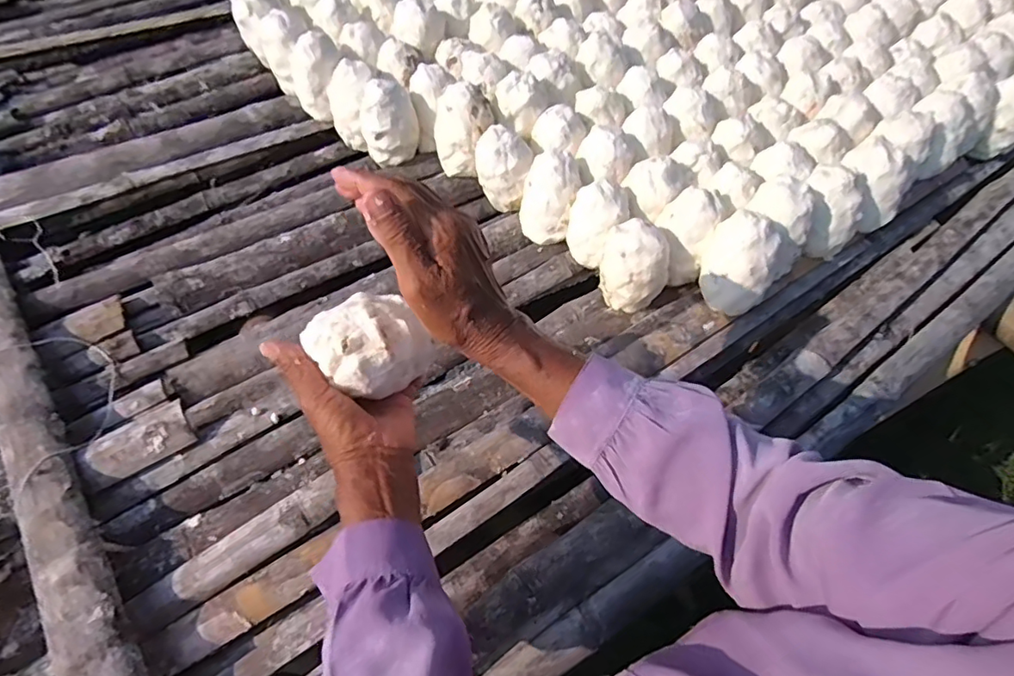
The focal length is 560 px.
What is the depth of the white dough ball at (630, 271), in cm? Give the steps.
Endpoints: (634, 217), (634, 313)
Physical size: about 11.7 cm
Apparent size = 313 - 217 = 96 px
Depth = focal length * physical size / apparent size = 560 * 11.7 / 96 = 68.2 cm
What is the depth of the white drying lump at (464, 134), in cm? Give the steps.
Endpoints: (465, 82), (453, 178)
Physical size: about 13.4 cm
Apparent size = sqrt((465 - 453)^2 + (178 - 82)^2) = 97 px
Depth = focal length * physical size / apparent size = 560 * 13.4 / 97 = 77.4 cm
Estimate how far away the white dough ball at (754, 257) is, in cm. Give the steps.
Endpoints: (782, 227), (709, 308)
Physical size: about 13.0 cm
Apparent size = sqrt((782 - 709)^2 + (308 - 227)^2) = 109 px
Depth = focal length * physical size / apparent size = 560 * 13.0 / 109 = 66.8 cm
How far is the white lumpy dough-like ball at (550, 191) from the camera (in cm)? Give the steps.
Endpoints: (563, 151), (535, 244)
Physical size: about 13.0 cm
Apparent size = sqrt((563 - 535)^2 + (244 - 151)^2) = 97 px
Depth = focal length * physical size / apparent size = 560 * 13.0 / 97 = 75.1 cm
